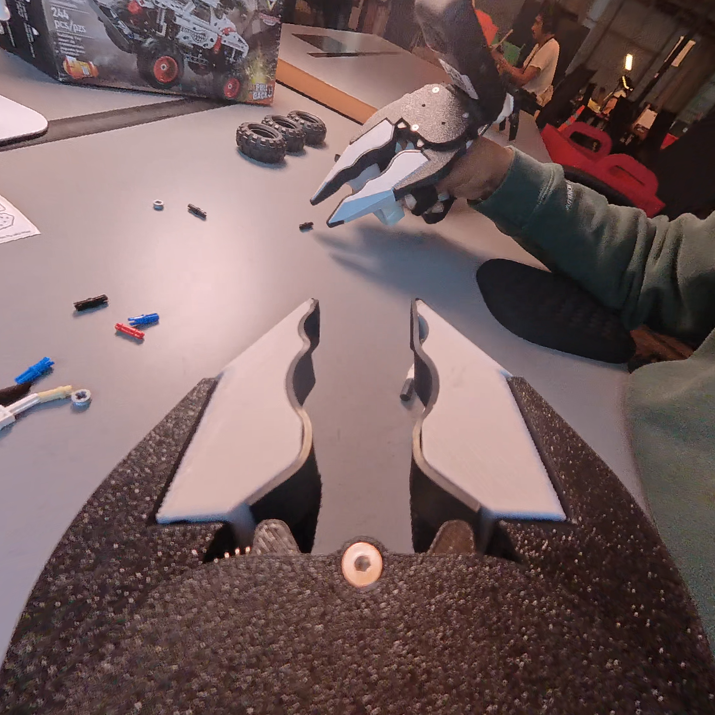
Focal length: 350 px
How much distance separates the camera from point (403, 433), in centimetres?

22.7

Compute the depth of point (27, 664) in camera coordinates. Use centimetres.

4.9

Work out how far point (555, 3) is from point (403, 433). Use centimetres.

641.8

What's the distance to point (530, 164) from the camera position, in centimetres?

34.8

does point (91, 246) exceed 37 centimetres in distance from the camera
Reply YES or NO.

NO

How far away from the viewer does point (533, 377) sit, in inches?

12.1

